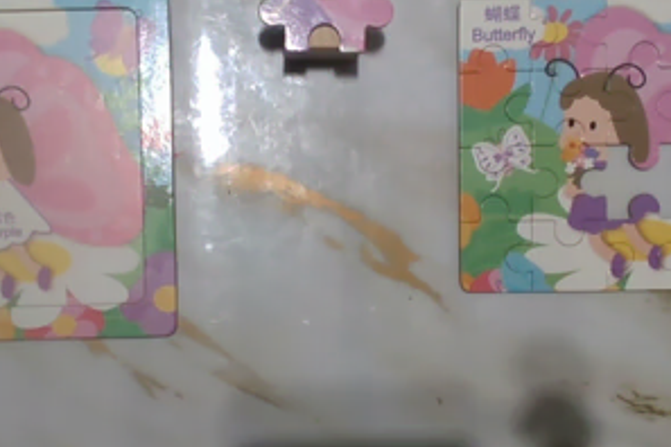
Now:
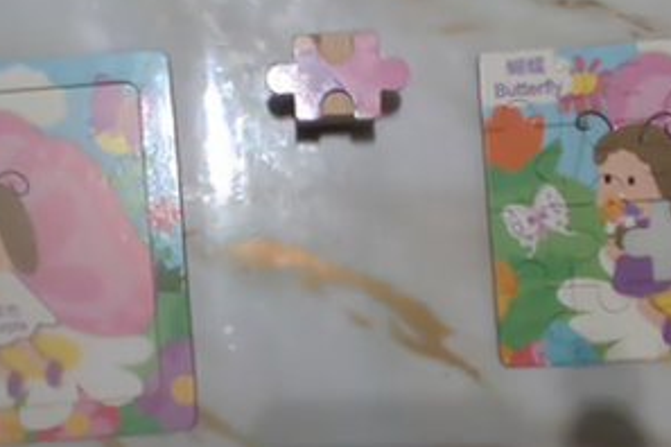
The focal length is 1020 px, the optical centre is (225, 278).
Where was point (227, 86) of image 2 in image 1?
[221, 18]
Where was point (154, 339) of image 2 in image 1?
[141, 251]
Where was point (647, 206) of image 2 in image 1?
[605, 150]
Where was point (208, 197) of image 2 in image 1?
[198, 121]
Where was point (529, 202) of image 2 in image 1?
[497, 140]
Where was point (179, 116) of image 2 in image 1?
[174, 43]
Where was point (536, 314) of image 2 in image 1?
[496, 245]
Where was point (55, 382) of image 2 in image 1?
[46, 286]
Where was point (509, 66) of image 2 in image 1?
[487, 13]
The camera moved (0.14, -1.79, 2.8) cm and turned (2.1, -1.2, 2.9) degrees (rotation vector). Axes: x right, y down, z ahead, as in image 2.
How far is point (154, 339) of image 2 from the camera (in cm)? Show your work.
Same point in image 1: (141, 251)
Lens distortion: small
With the camera's turn undone = (141, 251) rotated by (-2.1, 1.2, -2.9) degrees = (162, 292)
Shift in y = 292 - 339 = -47 px
Pixels from centre = 292 - 278 = 14 px
Depth = (focal length * move down - pixels from centre * move ahead) / shift = (1020 * (-1.79) - 14 * 2.8) / (-47) = (-1825.8 - 39.2) / (-47) = -1865 / (-47) = 39.7 cm
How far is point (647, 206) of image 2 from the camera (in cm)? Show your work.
Same point in image 1: (605, 150)
Lens distortion: small
With the camera's turn undone = (605, 150) rotated by (-2.1, 1.2, -2.9) degrees = (622, 167)
Shift in y = 167 - 206 = -39 px
Pixels from centre = 167 - 278 = -111 px
Depth = (focal length * move down - pixels from centre * move ahead) / shift = (1020 * (-1.79) - (-111) * 2.8) / (-39) = (-1825.8 - (-310.8)) / (-39) = -1515 / (-39) = 38.8 cm
